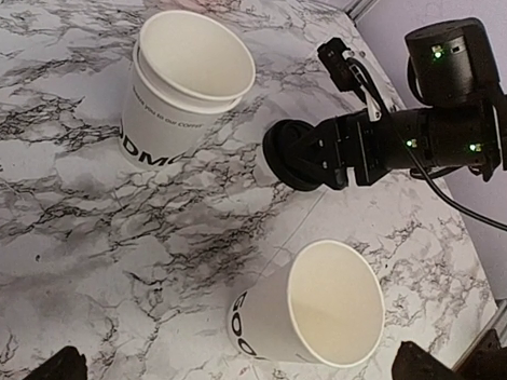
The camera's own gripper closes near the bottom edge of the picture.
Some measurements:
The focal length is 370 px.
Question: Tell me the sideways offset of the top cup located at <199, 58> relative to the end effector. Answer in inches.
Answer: left 1.2

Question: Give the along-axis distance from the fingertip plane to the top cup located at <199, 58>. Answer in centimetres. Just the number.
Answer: 23.1

